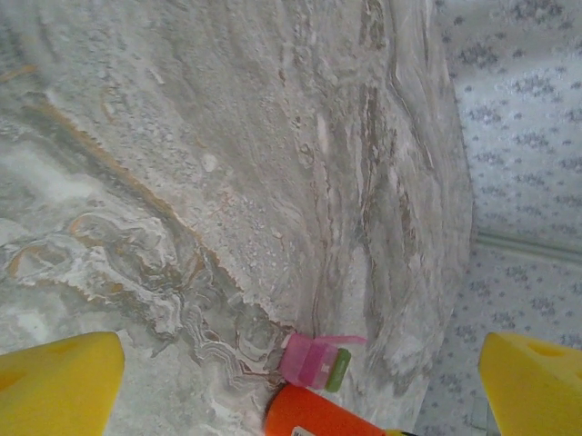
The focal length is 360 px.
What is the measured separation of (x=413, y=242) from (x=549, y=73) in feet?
0.913

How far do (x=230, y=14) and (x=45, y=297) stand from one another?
6.83 inches

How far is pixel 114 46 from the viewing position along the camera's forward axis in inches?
6.19

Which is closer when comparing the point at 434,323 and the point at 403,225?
the point at 403,225

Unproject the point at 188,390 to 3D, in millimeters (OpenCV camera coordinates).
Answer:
(-70, 112, 231)

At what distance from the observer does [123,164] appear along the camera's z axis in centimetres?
17.1

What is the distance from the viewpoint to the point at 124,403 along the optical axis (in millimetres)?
195

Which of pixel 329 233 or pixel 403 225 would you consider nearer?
pixel 329 233

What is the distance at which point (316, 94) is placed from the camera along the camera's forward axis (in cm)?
27.5

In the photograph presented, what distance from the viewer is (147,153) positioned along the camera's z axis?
0.588 ft

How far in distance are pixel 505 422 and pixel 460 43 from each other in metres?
0.507

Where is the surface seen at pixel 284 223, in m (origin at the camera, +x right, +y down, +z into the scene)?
(-0.009, 0.004, 0.275)

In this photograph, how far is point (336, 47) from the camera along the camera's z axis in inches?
11.19

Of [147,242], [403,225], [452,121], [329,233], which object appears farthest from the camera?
[452,121]

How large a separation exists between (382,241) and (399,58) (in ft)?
0.663

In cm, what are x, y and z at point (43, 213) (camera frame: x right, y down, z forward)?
(-10.6, -0.2, 14.8)

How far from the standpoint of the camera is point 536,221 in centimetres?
76.6

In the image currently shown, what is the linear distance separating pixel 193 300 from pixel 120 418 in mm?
73

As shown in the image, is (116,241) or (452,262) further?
(452,262)

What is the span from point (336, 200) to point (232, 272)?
129 millimetres

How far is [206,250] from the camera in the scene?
0.725 feet

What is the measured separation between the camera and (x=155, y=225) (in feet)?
0.624

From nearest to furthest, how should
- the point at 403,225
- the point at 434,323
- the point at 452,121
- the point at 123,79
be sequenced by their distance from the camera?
the point at 123,79
the point at 403,225
the point at 452,121
the point at 434,323
